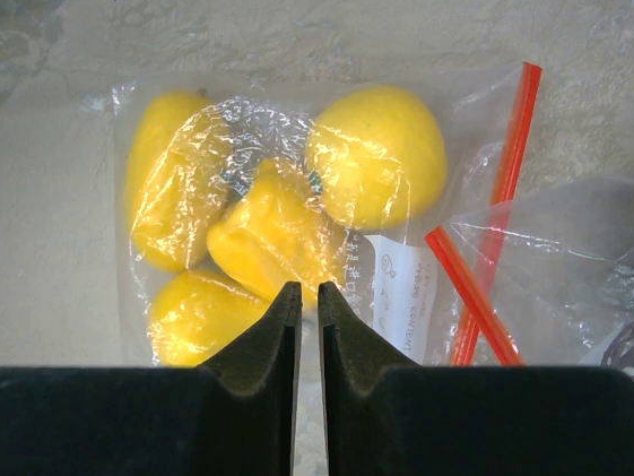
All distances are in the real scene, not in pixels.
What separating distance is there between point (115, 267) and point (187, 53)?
0.17 metres

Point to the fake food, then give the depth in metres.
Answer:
[379, 153], 0.222 metres

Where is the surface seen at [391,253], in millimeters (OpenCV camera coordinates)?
(38, 8, 230)

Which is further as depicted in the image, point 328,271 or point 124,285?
point 124,285

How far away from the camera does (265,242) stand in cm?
24.6

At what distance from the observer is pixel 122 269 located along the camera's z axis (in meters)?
0.34

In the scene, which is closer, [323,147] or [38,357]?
[323,147]

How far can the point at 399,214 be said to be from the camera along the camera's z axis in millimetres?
230

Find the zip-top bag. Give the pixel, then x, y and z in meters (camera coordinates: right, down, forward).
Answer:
[401,294], at (0.044, 0.029, 0.229)

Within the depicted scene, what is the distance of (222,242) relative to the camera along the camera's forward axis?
256 mm

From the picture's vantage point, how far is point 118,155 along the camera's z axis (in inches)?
12.69

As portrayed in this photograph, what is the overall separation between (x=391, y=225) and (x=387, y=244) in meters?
0.01

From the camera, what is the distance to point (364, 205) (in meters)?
0.23

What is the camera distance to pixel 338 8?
284 mm

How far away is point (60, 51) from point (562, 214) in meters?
0.35

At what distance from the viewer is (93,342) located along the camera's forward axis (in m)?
0.36

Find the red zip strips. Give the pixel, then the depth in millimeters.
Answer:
(503, 181), 252 millimeters

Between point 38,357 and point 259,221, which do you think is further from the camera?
point 38,357

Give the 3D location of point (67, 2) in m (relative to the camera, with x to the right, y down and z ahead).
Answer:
(-0.175, -0.164, 0.307)

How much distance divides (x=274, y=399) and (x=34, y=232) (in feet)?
1.16
